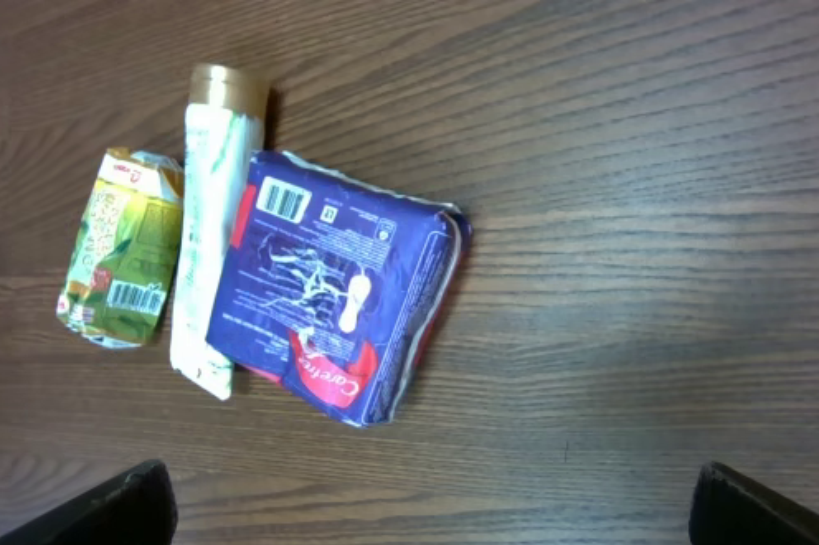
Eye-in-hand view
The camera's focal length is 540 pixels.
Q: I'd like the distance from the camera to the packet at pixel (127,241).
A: Around 0.362 m
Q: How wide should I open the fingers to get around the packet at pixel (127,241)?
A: Around 0.066 m
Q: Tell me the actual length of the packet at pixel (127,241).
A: Around 0.143 m
